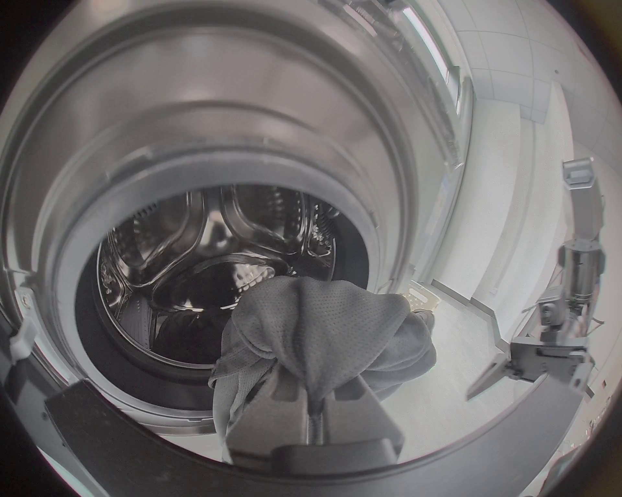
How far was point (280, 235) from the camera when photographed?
44.9cm

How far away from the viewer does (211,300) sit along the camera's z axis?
0.40m

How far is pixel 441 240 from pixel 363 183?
223.5 centimetres

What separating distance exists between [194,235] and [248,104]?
31.5cm

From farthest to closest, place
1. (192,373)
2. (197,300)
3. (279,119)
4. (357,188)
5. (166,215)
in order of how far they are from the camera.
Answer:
(197,300) > (166,215) > (192,373) > (357,188) > (279,119)

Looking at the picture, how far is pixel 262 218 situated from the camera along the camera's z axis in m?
0.39

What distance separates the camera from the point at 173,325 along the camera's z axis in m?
0.27

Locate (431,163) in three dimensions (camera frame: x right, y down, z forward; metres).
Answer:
(0.150, -0.106, 0.167)

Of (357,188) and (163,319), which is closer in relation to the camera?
(357,188)

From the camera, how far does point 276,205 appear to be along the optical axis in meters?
0.41

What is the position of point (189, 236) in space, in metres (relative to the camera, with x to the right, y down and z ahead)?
(-0.245, -0.024, 0.294)

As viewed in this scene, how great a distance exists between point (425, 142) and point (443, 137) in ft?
0.23

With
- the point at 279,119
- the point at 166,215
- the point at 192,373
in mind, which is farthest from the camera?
the point at 166,215

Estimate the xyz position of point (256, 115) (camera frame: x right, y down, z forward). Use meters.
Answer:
(-0.026, -0.065, 0.067)

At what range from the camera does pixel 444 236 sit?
1743 mm

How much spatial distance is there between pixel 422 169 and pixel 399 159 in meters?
0.05

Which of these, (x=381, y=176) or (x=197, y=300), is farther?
(x=197, y=300)

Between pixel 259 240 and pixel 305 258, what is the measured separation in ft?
0.46

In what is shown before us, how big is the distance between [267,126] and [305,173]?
32 mm

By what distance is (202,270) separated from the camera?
35.4 centimetres

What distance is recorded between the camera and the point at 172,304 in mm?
333

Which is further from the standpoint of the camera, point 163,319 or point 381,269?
point 163,319

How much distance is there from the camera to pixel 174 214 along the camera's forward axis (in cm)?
26.9
